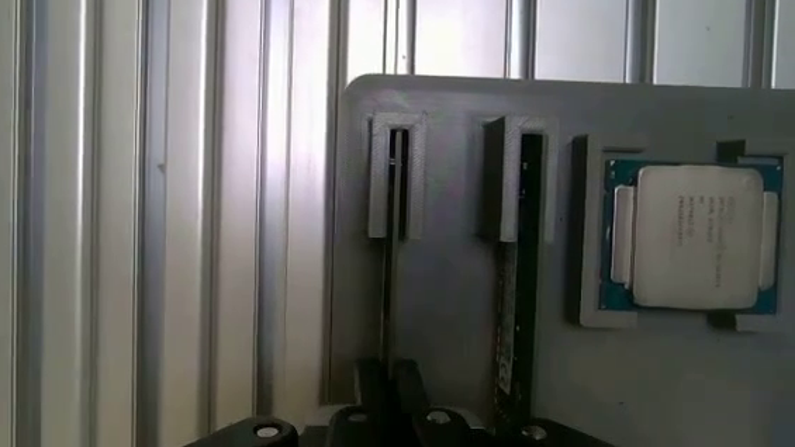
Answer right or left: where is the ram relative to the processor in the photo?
left
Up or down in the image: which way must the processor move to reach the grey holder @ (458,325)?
down
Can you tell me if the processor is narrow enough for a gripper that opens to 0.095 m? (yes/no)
yes
